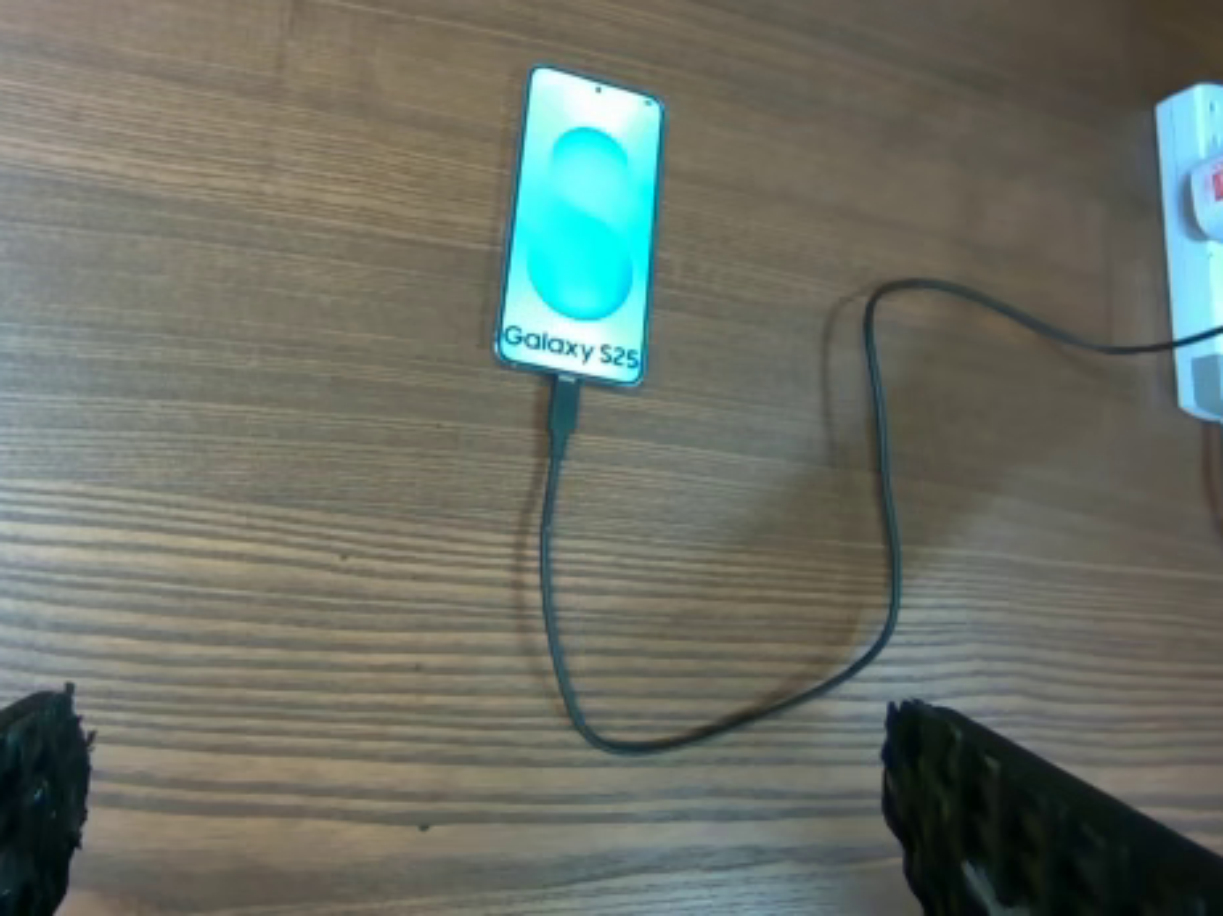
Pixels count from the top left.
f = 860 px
### Is it wrong to say that the socket sits left of the phone from the camera's point of view?
yes

### From the camera's view, which side of the phone faces away from the socket, left or right, so a sideways reach there won't hit the socket?
left

